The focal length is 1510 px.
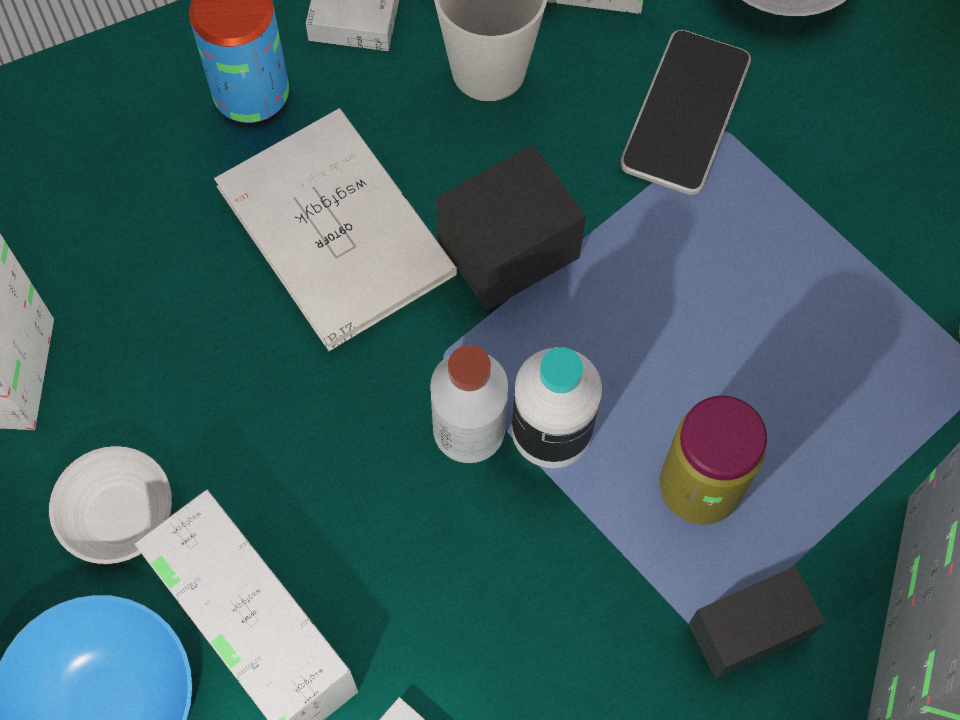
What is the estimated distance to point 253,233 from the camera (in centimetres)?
122.4

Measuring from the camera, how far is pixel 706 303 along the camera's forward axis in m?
1.22

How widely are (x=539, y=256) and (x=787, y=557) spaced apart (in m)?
0.30

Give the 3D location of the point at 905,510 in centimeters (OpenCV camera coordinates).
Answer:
(32.6, 11.5, 115.5)

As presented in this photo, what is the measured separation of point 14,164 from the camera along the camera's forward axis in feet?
4.14

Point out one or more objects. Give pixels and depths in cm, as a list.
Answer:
- block [755, 622]: 107.4 cm
- jar [713, 459]: 104.3 cm

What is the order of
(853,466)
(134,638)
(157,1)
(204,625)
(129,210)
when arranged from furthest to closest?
(157,1), (129,210), (853,466), (134,638), (204,625)

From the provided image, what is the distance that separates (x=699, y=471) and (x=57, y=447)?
495 mm

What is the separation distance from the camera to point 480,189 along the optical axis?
1.17 metres

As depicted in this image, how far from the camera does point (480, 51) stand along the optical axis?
120.2 cm

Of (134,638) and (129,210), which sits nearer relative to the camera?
(134,638)

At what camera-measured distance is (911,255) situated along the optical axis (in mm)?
1238

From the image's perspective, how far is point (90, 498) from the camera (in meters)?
1.15

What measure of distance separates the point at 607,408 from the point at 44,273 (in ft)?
1.54

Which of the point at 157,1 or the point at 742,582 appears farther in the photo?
the point at 157,1

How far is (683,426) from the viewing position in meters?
1.05

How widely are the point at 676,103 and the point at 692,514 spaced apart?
368 millimetres

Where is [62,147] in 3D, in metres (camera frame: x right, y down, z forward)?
(-0.352, -0.179, 1.269)
